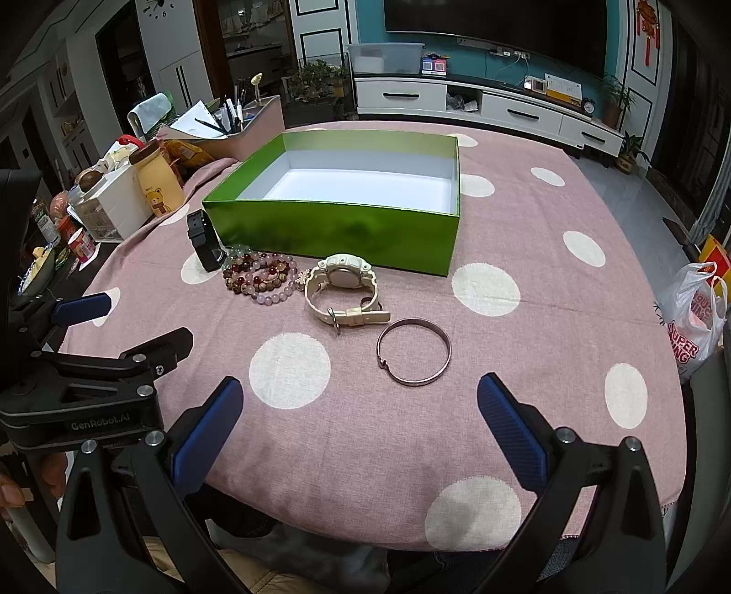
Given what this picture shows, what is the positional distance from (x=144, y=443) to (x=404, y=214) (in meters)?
0.226

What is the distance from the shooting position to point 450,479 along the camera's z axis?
0.160 m

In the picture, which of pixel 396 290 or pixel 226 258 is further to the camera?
pixel 226 258

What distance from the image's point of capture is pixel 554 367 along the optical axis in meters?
0.200

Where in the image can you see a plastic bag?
[694,315]

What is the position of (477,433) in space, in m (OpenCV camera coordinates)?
(0.086, 0.102, 0.179)

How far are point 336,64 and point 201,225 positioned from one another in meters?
2.103

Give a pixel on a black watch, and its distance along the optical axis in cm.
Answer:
(204, 240), 27.3 cm

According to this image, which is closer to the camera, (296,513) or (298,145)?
(296,513)

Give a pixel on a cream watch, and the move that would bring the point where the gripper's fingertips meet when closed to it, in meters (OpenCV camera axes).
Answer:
(343, 287), offset (-0.019, -0.045, 0.144)

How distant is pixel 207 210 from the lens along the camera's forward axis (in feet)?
0.919

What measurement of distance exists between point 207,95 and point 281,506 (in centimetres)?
302.2

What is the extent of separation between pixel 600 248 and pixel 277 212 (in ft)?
1.370

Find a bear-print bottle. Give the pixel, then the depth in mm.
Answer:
[157, 182], 362 mm

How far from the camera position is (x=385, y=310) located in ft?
0.834

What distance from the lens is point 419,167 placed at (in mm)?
381

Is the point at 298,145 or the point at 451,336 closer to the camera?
the point at 451,336

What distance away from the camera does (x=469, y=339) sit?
0.228 metres

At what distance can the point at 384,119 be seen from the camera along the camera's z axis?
167.8cm

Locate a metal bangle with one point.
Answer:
(413, 352)

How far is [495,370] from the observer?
207mm

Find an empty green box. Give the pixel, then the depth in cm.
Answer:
(329, 228), 25.9 cm

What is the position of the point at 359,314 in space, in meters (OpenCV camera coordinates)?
(-0.002, 0.014, 0.227)
